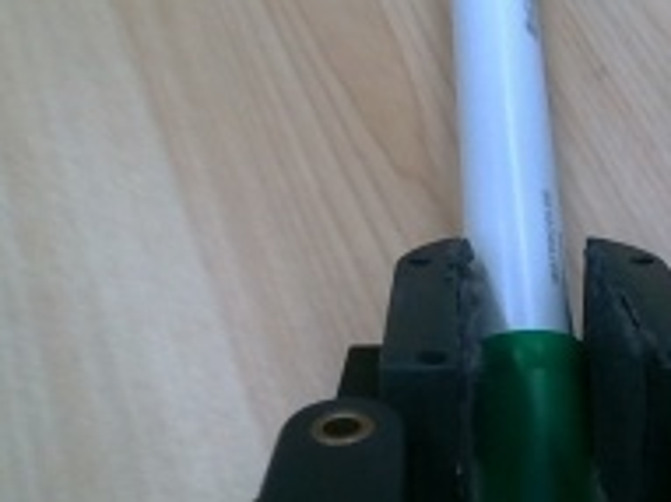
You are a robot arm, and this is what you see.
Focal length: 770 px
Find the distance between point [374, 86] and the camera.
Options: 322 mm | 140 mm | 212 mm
140 mm
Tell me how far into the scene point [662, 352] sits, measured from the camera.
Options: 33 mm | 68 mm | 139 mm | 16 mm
68 mm
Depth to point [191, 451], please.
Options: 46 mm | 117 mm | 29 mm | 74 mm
117 mm
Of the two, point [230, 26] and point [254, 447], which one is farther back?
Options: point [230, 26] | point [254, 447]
point [230, 26]
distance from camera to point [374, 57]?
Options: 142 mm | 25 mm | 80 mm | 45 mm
142 mm
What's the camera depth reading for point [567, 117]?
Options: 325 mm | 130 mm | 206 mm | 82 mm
130 mm
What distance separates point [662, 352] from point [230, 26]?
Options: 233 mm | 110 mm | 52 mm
110 mm
